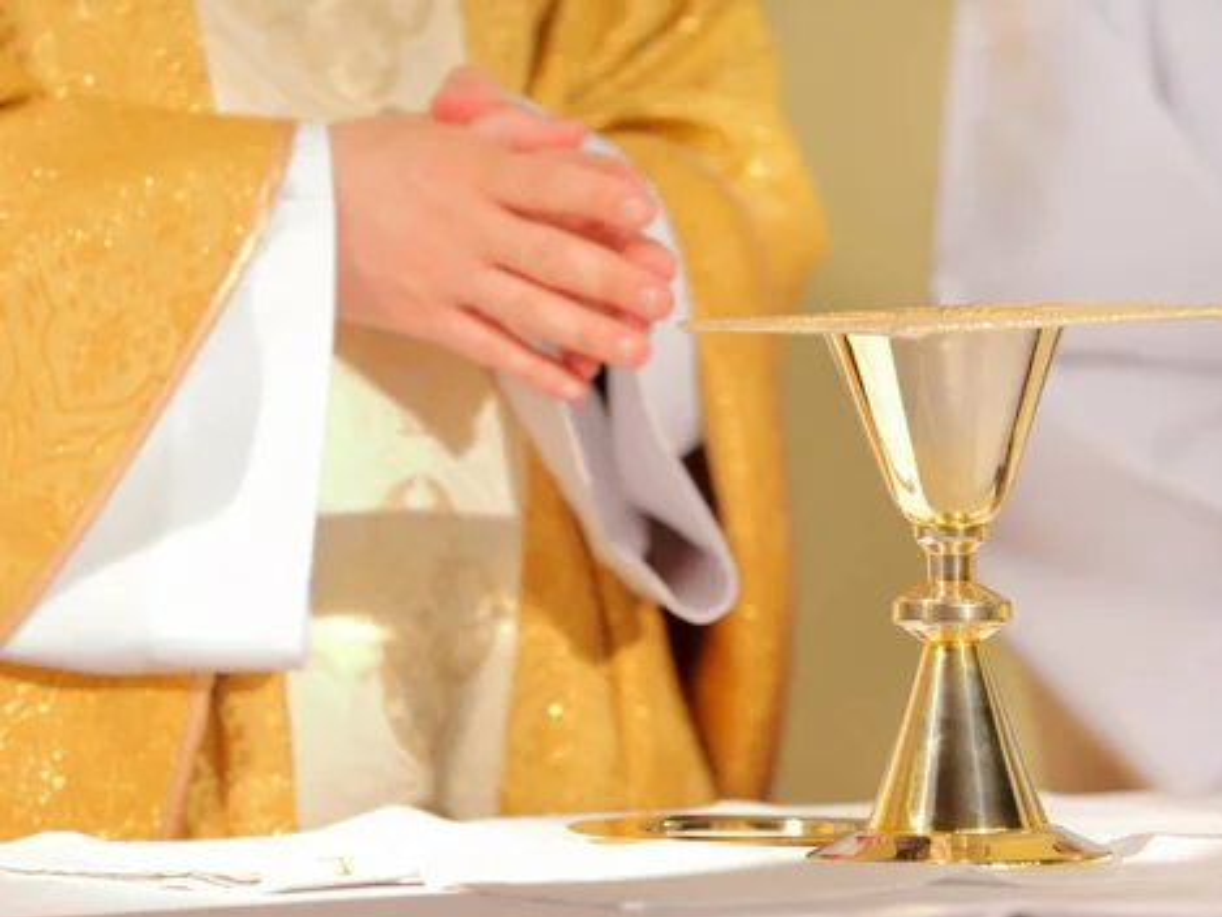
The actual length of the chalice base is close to 0.11 meters.
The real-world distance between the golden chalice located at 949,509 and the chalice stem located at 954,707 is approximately 0.07 meters.
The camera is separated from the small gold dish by 1.48 meters.
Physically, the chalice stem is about 0.11 meters in length.
